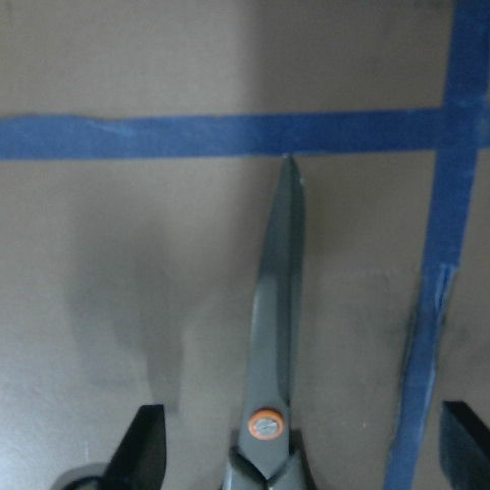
What lateral and vertical jog brings the TCP onto the line toward the dark blade at <275, 321>?
[A] 0.9 cm left, 3.9 cm down
[B] 0.9 cm left, 3.9 cm up

[B] 0.9 cm left, 3.9 cm up

